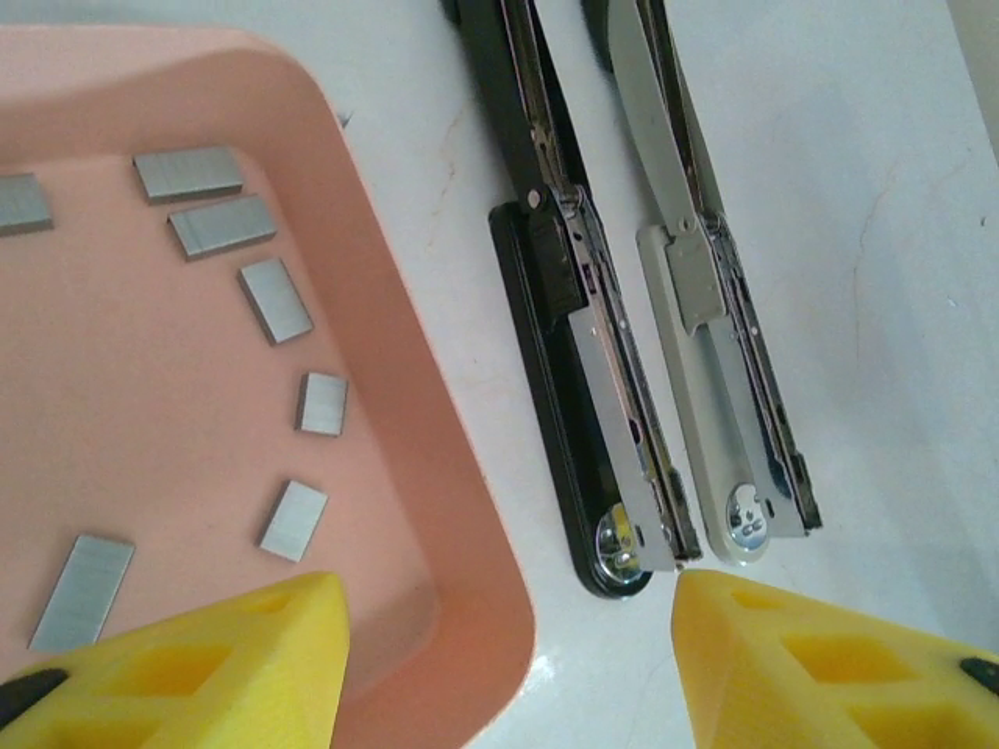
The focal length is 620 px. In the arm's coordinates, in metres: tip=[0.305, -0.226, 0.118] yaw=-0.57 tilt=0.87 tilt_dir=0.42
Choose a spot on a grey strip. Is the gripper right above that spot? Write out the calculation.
Grey strip: pixel (95, 568)
Spot straight below the gripper: (321, 568)
Offset right in the image ≈ -0.056 m
Offset up in the image ≈ 0.002 m
Image right, in the arm's axes = (cos(yaw), sin(yaw)) = (cos(-0.57), sin(-0.57)) = (0.842, -0.540)
Image up, in the arm's axes = (-sin(yaw), cos(yaw)) = (0.540, 0.842)
Move = offset right × image right + offset up × image up = -0.056 × (0.842, -0.540) + 0.002 × (0.540, 0.842) = (-0.046, 0.032) m
New position = tip + move = (0.305, -0.226) + (-0.046, 0.032) = (0.259, -0.194) m
Length of the move = √((-0.046)² + 0.032²) = 0.056 m
Lined up (within 0.02 m)? 0.056 ≥ 0.02, so no
